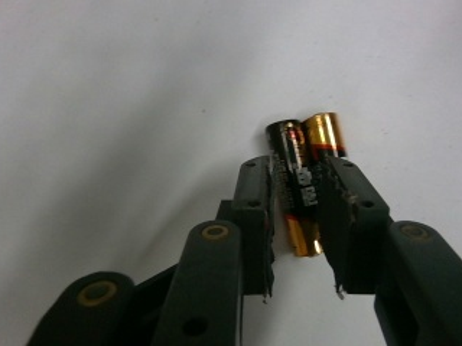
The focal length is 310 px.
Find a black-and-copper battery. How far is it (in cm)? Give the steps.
Position in the image: (293, 179)
Opposite edges: (281, 121), (310, 255)
Apparent span = √((310 - 281)² + (255 - 121)²) = 137 px
Actual span ≈ 4.7 cm
Depth = focal length · actual span / apparent span = 310 · 4.7 / 137 = 10.6 cm
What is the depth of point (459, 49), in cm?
13.9
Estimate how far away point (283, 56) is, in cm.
12.8
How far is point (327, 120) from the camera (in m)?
0.113
